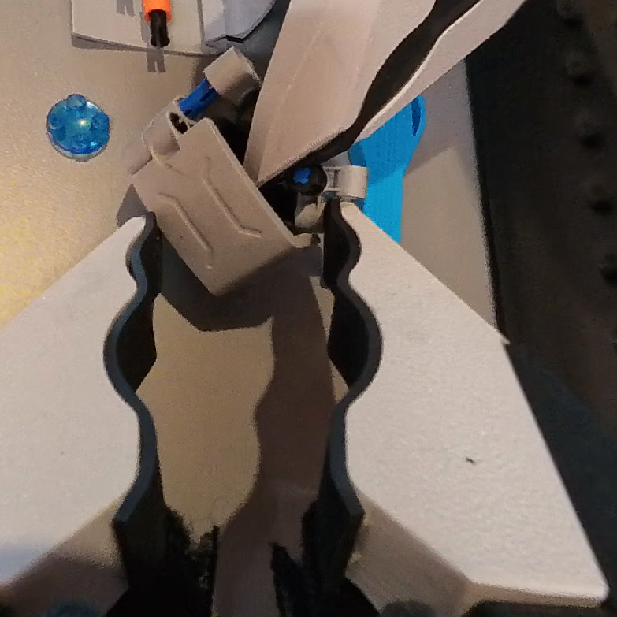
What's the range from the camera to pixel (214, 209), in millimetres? Approximately 133 millimetres.
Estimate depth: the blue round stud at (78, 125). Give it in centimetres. I'd say 15.5 centimetres.
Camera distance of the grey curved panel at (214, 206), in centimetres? The grey curved panel at (214, 206) sits about 13.3 centimetres away.
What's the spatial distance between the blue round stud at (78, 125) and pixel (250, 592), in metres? Approximately 0.122 metres.
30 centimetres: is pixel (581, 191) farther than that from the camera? No.
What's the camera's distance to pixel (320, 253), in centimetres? Looks like 18.1 centimetres.
